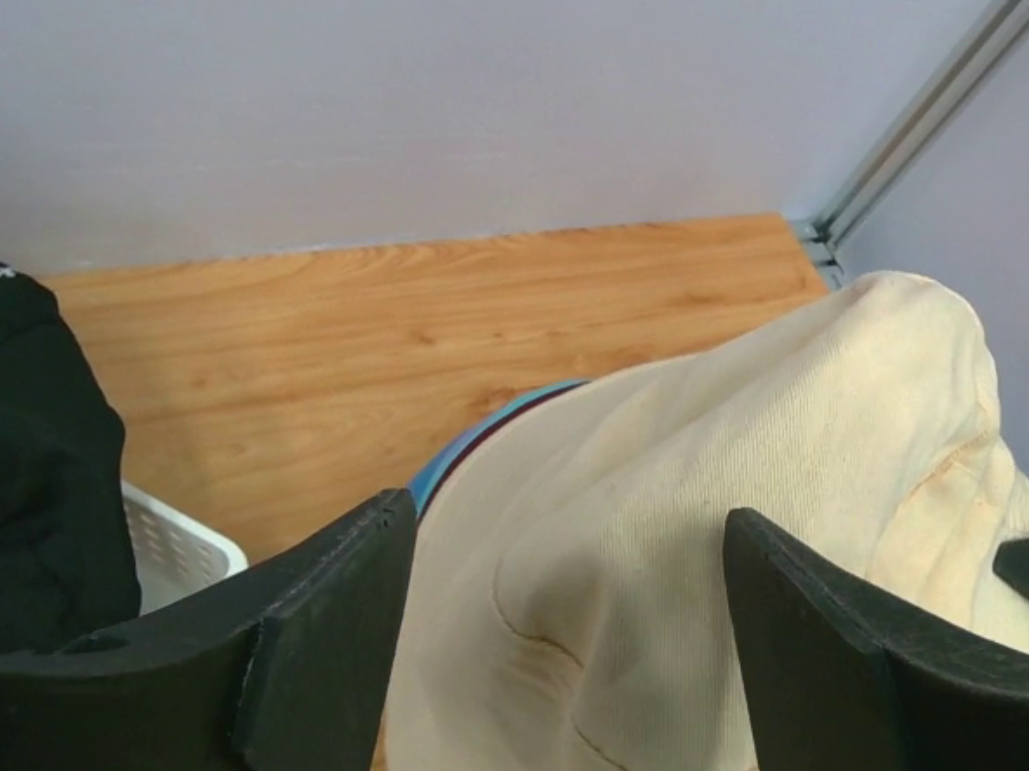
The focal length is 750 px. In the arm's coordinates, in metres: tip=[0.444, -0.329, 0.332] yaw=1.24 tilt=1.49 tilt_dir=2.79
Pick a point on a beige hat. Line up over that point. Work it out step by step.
Beige hat: pixel (642, 764)
Going straight down, the gripper lands at: (525, 580)
Offset right in the image: about 0.029 m
Offset up in the image: about -0.038 m
Image right, in the arm's axes = (cos(yaw), sin(yaw)) = (cos(1.24), sin(1.24)) = (0.325, 0.946)
Image up, in the arm's axes = (-sin(yaw), cos(yaw)) = (-0.946, 0.325)
Move = offset right * image right + offset up * image up = 0.029 * (0.325, 0.946) + (-0.038) * (-0.946, 0.325) = (0.045, 0.015) m
Target = tip + move = (0.444, -0.329) + (0.045, 0.015) = (0.489, -0.314) m
Distance to move = sqrt(0.045^2 + 0.015^2) = 0.047 m
Lined up before moving (within 0.02 m)? 0.047 >= 0.02, so no
